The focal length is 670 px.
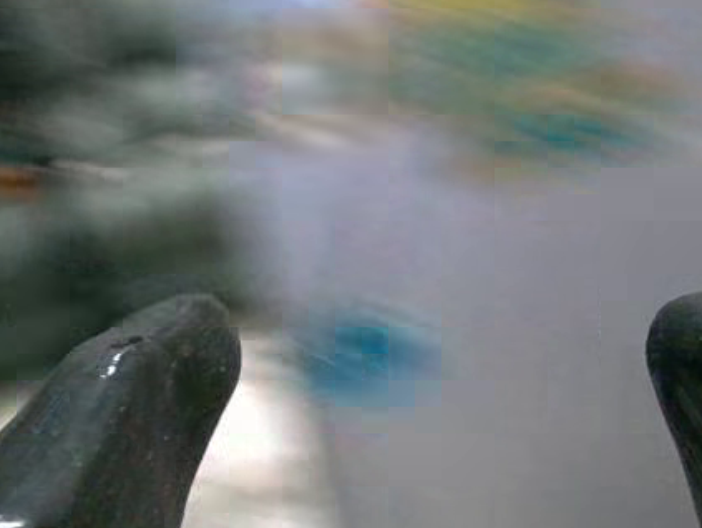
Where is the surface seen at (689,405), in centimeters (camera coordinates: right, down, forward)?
(4.5, 1.9, 8.6)

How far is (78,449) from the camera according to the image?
2.49 inches

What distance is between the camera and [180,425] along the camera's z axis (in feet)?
0.272

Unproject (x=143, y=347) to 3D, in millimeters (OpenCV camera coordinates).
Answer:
(-23, 10, 77)

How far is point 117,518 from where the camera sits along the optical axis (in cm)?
6.6

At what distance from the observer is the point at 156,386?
0.249 ft

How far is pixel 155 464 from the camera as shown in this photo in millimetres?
74

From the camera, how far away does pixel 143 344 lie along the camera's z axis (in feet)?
0.254

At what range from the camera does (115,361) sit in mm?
73

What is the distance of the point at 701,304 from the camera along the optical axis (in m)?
0.086

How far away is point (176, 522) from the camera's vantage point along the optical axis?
0.277 ft
